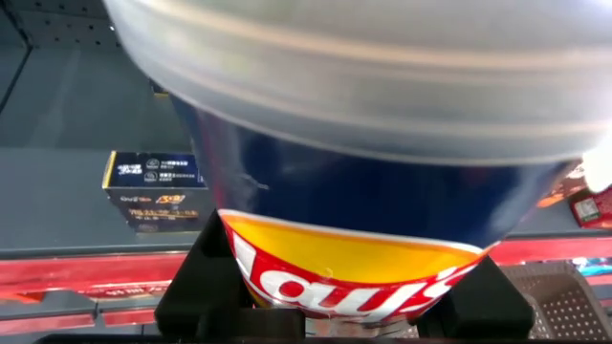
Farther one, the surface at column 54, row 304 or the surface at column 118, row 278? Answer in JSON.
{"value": "surface at column 54, row 304"}
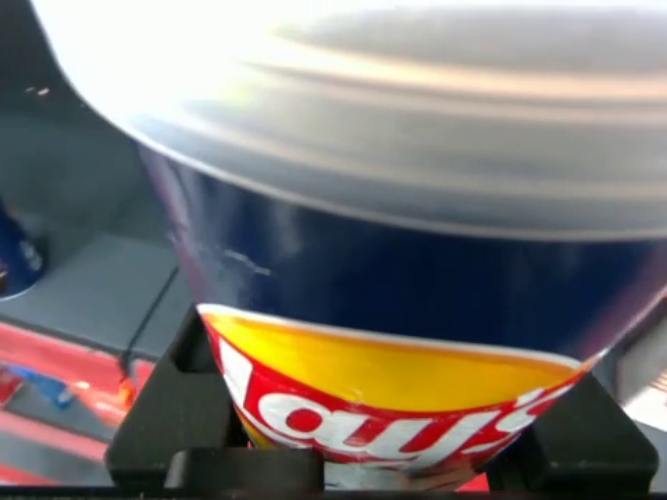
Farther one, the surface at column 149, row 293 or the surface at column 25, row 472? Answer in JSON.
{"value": "surface at column 25, row 472"}
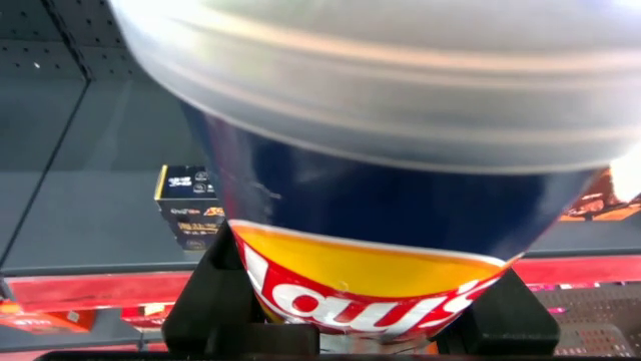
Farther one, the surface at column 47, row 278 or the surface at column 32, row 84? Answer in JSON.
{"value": "surface at column 32, row 84"}
